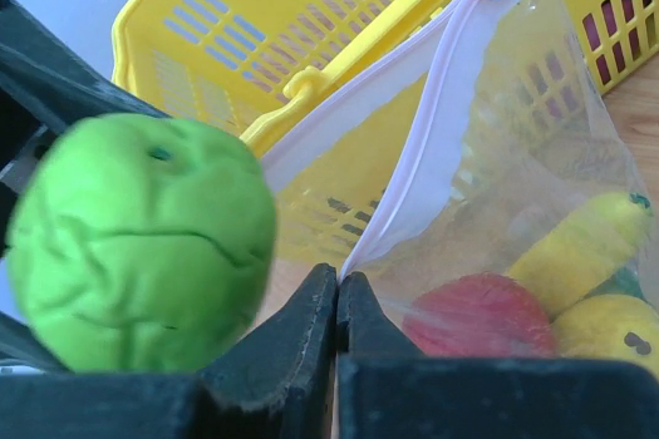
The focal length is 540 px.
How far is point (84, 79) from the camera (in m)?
0.151
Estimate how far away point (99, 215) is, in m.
0.113
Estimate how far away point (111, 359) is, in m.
0.120
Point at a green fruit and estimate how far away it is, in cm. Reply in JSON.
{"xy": [142, 226], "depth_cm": 11.4}
